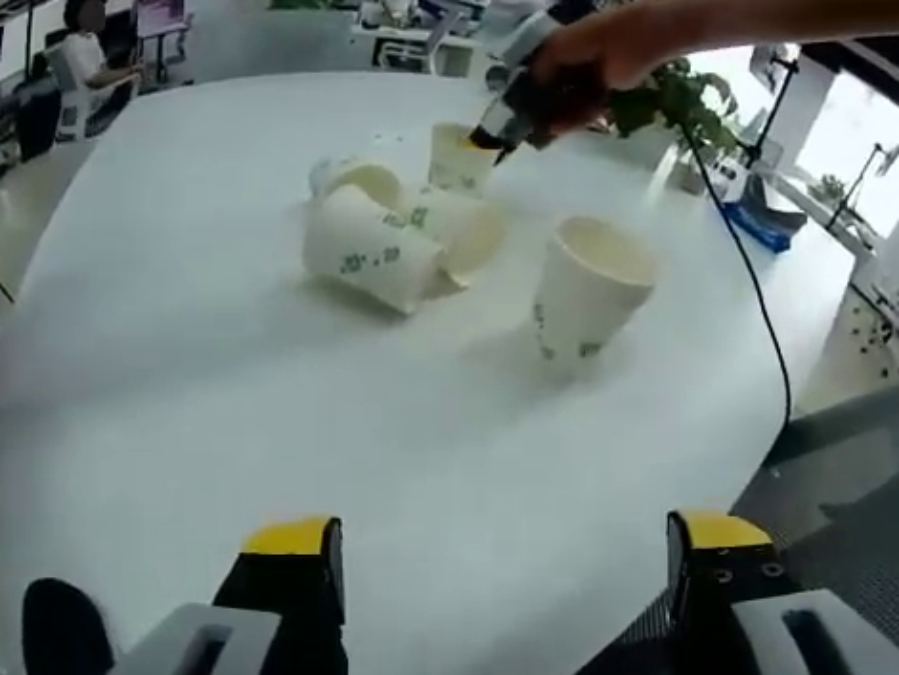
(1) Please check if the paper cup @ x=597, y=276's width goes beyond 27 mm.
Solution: yes
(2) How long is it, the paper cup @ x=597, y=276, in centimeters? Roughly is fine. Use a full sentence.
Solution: Tip to tip, the paper cup @ x=597, y=276 measures about 10 cm.
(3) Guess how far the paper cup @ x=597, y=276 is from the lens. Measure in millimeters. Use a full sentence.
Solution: The z-distance from the camera to the paper cup @ x=597, y=276 is 209 mm.
